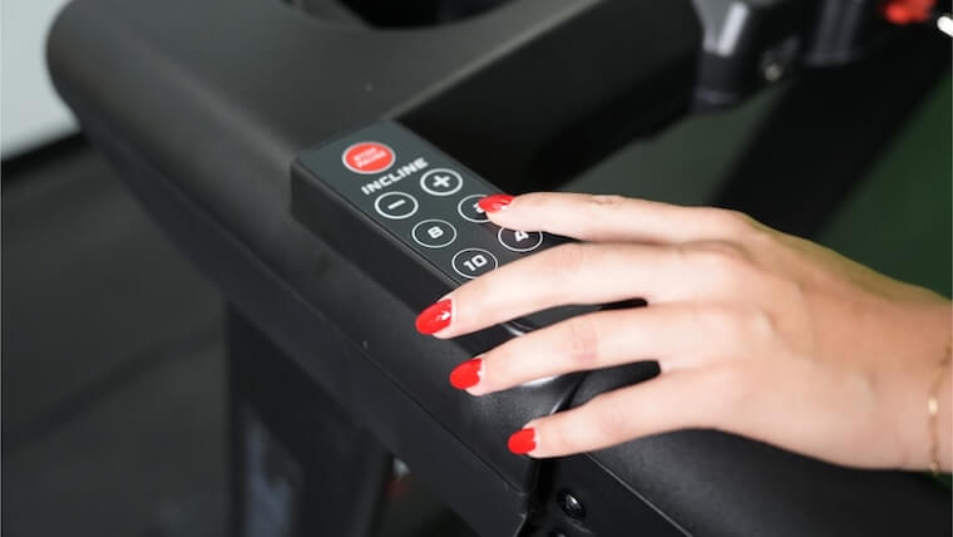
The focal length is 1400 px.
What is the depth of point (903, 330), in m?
0.420
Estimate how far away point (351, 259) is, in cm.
49.1
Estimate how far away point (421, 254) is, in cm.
45.6
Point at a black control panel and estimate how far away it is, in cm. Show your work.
Pixel: (408, 215)
Opposite edges: (300, 154), (583, 310)
Size in pixels = √((583 - 300)² + (310 - 154)²) = 323 px
Actual size ≈ 11.0 cm
Depth = focal length × actual size / size in pixels = 1400 × 11.0 / 323 = 47.7 cm
